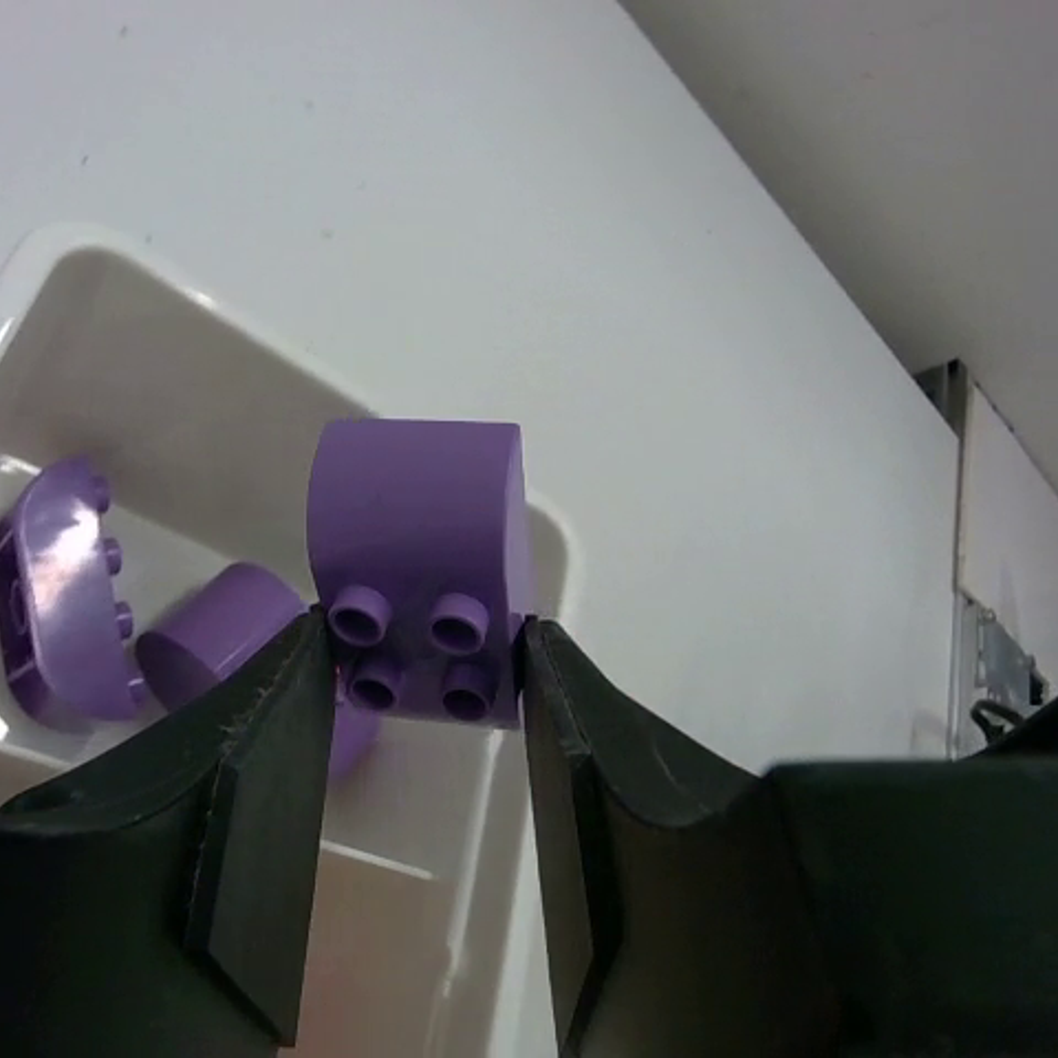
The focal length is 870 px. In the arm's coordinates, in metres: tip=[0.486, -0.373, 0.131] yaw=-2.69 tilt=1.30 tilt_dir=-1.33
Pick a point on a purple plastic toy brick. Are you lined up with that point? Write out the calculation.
Purple plastic toy brick: pixel (417, 505)
Where the gripper would land if lowered vertically: (427, 637)
Error right in the picture ≈ -0.017 m
Error up in the picture ≈ 0.014 m
Picture right, in the arm's axes = (cos(yaw), sin(yaw)) = (cos(-2.69), sin(-2.69)) = (-0.900, -0.436)
Picture up, in the arm's axes = (-sin(yaw), cos(yaw)) = (0.436, -0.900)
Move = error right × picture right + error up × picture up = -0.017 × (-0.900, -0.436) + 0.014 × (0.436, -0.900) = (0.021, -0.005) m
New position = tip + move = (0.486, -0.373) + (0.021, -0.005) = (0.507, -0.378) m
Length of the move = √(0.021² + (-0.005)²) = 0.022 m
Lined up (within 0.02 m)? 0.022 ≥ 0.02, so no
